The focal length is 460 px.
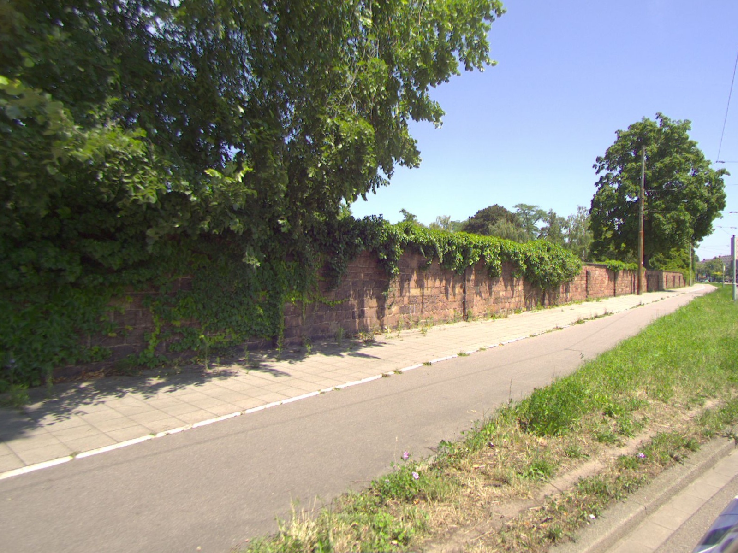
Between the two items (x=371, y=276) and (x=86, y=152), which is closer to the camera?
(x=86, y=152)

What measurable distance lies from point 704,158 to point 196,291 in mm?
47598

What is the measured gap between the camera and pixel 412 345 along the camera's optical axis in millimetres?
8651

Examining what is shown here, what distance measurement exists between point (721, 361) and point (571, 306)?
13.0 m

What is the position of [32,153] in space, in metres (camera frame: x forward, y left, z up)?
(3.85, 2.78, 0.98)

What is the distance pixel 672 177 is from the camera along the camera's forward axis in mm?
39516

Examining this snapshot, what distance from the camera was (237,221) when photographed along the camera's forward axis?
5443mm

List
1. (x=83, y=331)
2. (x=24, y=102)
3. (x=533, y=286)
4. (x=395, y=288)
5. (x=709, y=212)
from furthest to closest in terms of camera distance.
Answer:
(x=709, y=212), (x=533, y=286), (x=395, y=288), (x=83, y=331), (x=24, y=102)

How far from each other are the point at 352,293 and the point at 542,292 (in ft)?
36.8

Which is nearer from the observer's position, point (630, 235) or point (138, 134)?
point (138, 134)

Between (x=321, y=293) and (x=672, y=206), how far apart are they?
40.8m

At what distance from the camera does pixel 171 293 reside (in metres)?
6.57

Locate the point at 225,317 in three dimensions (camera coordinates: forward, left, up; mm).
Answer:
(7127, 2203, -603)

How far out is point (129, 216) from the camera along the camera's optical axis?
568cm

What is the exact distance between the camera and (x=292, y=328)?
8.09 m

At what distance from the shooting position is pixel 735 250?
22123mm

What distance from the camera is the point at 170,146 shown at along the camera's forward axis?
17.1 feet

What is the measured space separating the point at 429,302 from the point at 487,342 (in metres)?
2.71

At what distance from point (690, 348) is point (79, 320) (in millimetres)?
9571

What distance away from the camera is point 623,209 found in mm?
46001

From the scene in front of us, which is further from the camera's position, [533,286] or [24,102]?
[533,286]

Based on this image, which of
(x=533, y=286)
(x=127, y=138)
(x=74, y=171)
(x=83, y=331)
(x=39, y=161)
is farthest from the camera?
(x=533, y=286)

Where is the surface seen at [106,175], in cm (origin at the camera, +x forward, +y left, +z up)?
(434, 245, 90)
